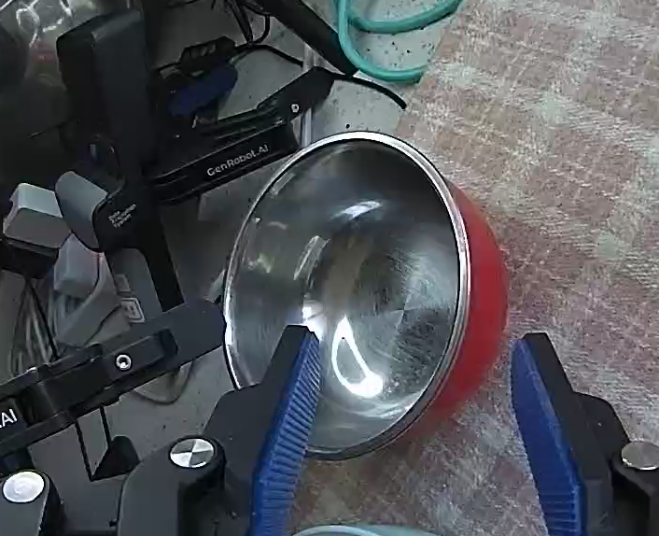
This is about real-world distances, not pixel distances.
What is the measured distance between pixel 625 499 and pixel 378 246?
153 millimetres

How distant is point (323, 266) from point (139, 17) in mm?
159

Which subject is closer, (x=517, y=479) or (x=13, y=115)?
(x=517, y=479)

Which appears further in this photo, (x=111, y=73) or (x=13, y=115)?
(x=13, y=115)

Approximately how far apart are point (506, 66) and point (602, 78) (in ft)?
0.142

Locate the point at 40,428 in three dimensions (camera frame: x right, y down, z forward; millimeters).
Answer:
(-81, 46, 143)

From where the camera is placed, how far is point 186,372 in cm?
38.2

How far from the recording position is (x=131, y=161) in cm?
28.2

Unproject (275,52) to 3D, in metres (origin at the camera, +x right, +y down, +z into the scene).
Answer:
(-0.040, -0.148, 0.381)

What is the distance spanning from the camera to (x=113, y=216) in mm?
284

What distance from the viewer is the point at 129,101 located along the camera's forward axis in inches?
10.68

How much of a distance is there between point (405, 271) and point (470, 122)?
0.068m

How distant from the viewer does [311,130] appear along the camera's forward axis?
0.336 metres

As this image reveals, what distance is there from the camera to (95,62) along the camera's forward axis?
0.840 ft

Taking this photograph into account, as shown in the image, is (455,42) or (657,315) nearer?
(657,315)

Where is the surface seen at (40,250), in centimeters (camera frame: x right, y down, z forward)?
(-24.1, -0.8, 43.6)

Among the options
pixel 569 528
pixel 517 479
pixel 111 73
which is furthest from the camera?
pixel 111 73

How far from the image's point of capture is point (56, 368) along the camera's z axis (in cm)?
15.7

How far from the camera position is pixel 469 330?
0.155 metres

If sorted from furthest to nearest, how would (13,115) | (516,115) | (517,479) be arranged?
(13,115) → (516,115) → (517,479)

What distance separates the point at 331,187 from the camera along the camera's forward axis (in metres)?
0.211

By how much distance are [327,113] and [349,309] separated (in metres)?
0.155

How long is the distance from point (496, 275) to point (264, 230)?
0.307ft
